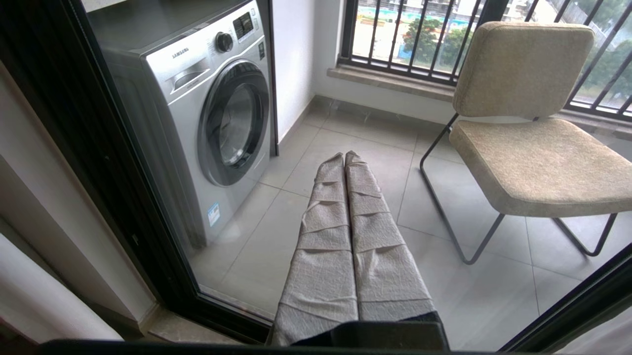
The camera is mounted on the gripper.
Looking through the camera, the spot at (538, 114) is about 145 cm away.
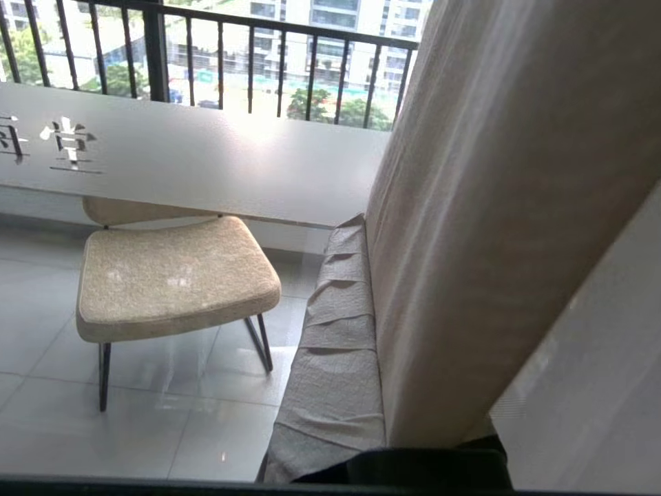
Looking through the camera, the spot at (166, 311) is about 128 cm away.
